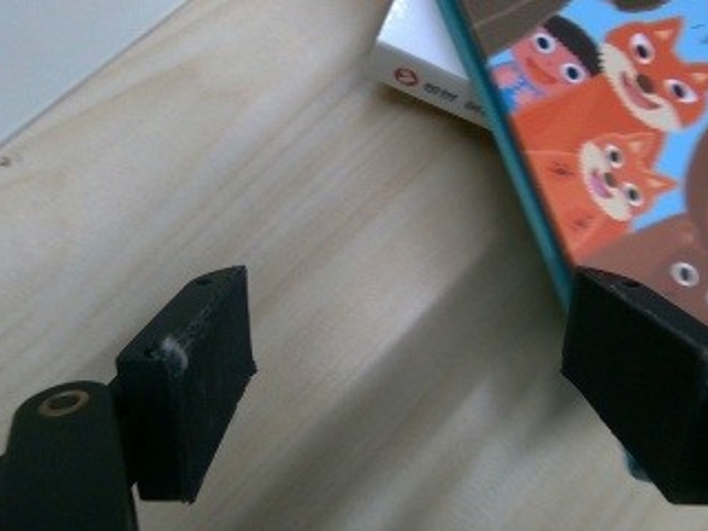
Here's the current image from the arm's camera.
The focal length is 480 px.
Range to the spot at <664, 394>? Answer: approximately 7.1 cm
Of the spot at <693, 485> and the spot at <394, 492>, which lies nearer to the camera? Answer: the spot at <693, 485>
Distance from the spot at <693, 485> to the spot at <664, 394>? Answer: approximately 1.3 cm
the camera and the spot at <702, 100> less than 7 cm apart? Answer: no
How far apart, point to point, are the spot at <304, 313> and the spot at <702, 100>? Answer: approximately 11.4 cm
